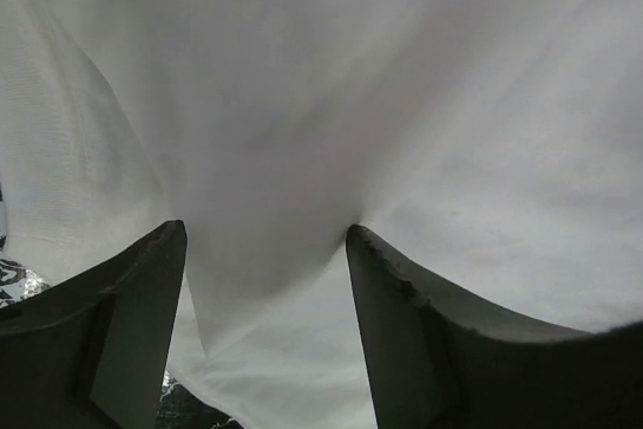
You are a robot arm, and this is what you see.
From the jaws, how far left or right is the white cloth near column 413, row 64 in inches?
1.9 to the right
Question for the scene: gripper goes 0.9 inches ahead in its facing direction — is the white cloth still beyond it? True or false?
True
